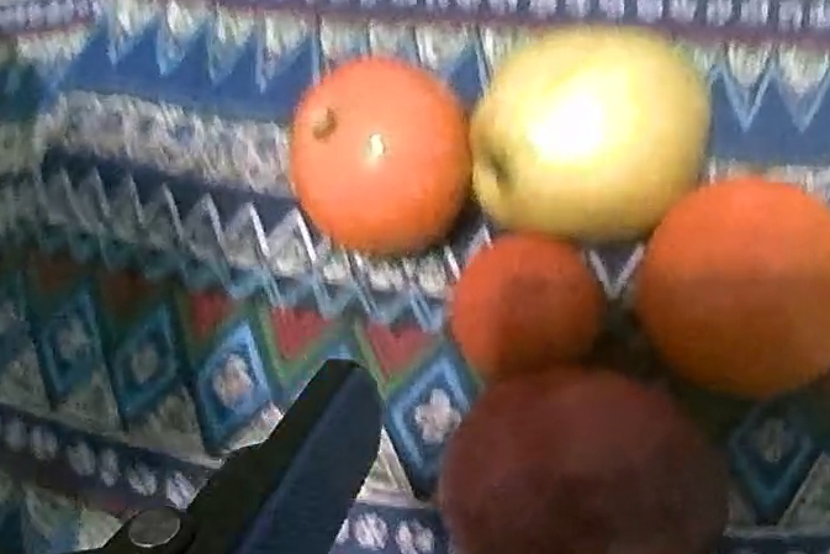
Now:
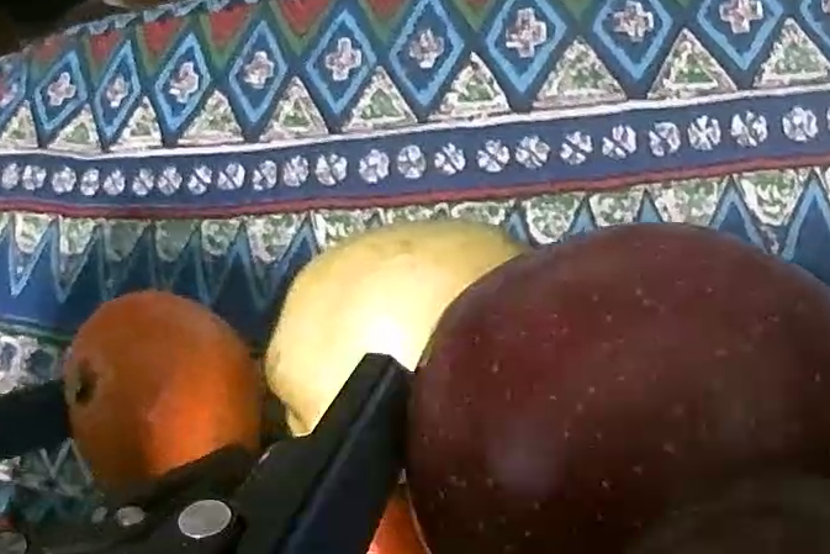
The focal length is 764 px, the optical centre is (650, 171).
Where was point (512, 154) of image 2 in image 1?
[665, 8]
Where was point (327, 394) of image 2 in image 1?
[544, 137]
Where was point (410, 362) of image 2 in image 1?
[622, 117]
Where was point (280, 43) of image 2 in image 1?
out of view
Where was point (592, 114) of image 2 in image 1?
out of view
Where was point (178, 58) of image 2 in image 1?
out of view
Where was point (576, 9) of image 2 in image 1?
out of view
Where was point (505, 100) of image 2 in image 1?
out of view
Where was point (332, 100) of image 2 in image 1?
out of view
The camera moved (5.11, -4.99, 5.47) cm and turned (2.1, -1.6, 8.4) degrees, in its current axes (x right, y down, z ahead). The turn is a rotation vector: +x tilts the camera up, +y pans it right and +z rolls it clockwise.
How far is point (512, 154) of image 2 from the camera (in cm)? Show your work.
Same point in image 1: (665, 8)
Lens distortion: small
Without the rotation = (665, 8) rotated by (-2.1, 1.6, -8.4) degrees = (664, 35)
Parallax in x = 664 - 512 = 152 px
Pixels from centre = 664 - 650 = 14 px
Depth = (focal length * move right - pixels from centre * move ahead) / parallax = (764 * 5.11 - 14 * 5.47) / 152 = (3904.04 - 76.58) / 152 = 3827.46 / 152 = 25.2 cm
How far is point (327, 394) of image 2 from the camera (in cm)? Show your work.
Same point in image 1: (544, 137)
Lens distortion: too large to triangulate
Depth by eye ~ 16.2 cm
